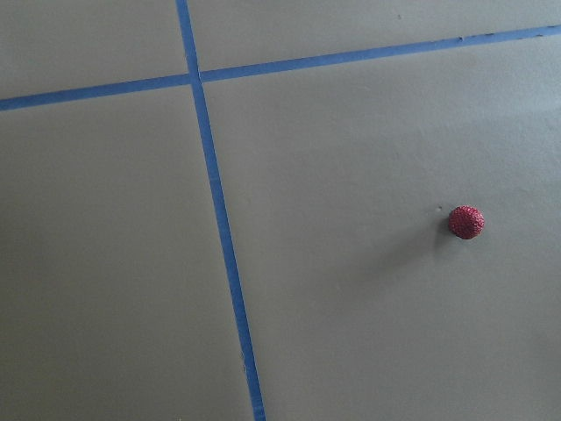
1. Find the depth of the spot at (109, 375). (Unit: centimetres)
34.2 centimetres.
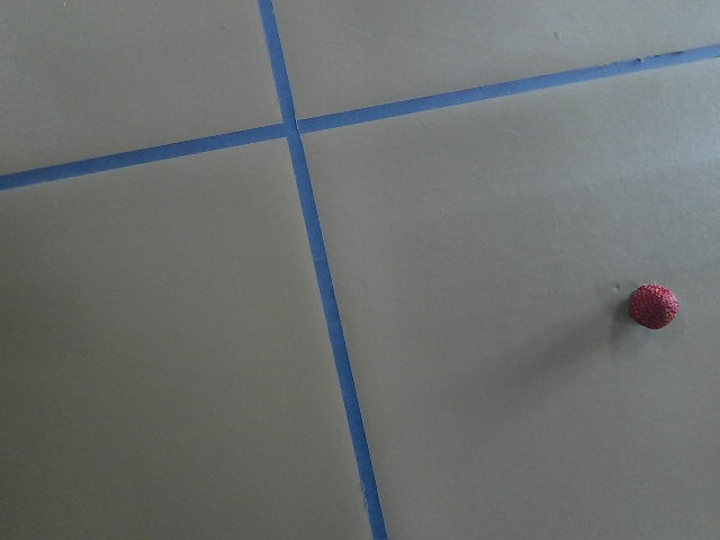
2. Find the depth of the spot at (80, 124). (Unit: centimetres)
35.1 centimetres.
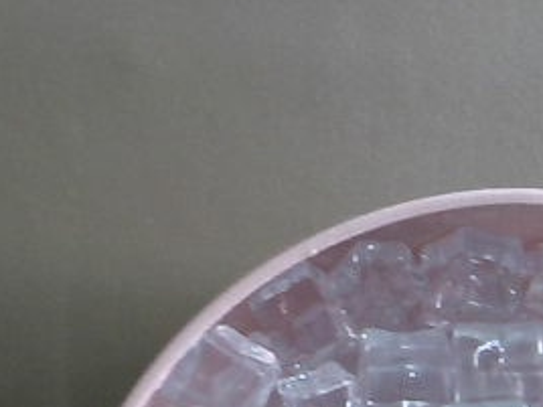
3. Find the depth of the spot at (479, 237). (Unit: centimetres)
26.2 centimetres.
